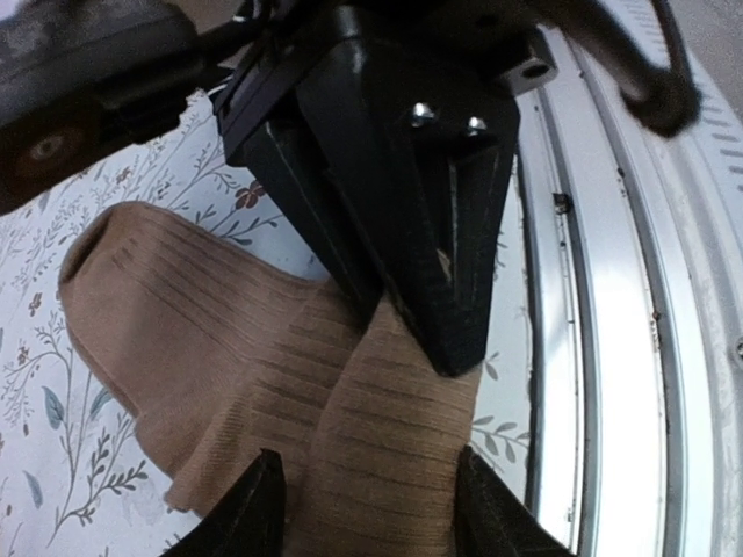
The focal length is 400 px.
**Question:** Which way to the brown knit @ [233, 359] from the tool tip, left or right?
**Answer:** left

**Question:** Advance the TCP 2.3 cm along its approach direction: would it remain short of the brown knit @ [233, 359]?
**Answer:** yes

